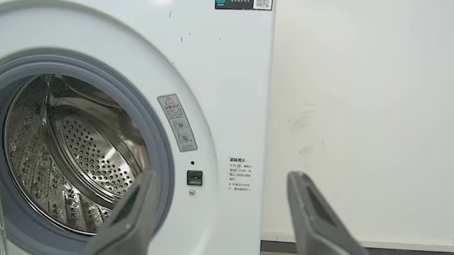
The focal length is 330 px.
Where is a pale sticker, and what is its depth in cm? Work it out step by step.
Location: (175, 114)
Edges: (167, 95), (190, 150)
Size in the image = sqrt((190 - 167)**2 + (150 - 95)**2) = 60 px
Real size ~ 8.1 cm
Depth = focal length * real size / size in the image = 330 * 8.1 / 60 = 44.5 cm
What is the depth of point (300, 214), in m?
0.096
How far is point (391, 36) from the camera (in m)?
0.904
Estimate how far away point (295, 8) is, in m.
0.912
